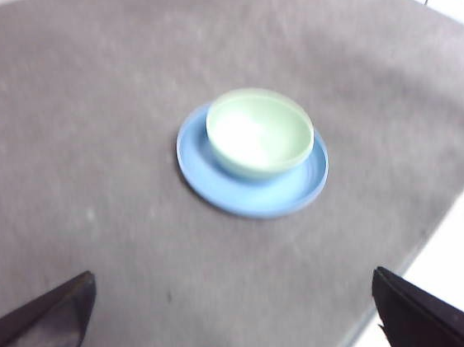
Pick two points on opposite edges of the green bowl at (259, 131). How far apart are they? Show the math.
Real size: about 13.6 cm
Edge pixels: (207, 133), (313, 133)
Size in pixels = 313 - 207 = 106 px
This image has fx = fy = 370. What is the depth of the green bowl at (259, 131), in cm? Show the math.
Depth = focal length * real size / size in pixels = 370 * 13.6 / 106 = 47.5 cm
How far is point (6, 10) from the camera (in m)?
0.660
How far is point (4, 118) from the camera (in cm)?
50.6
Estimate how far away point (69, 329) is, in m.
0.106
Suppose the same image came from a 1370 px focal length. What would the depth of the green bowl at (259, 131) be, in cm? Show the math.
Depth = focal length * real size / size in pixels = 1370 * 13.6 / 106 = 175.8 cm
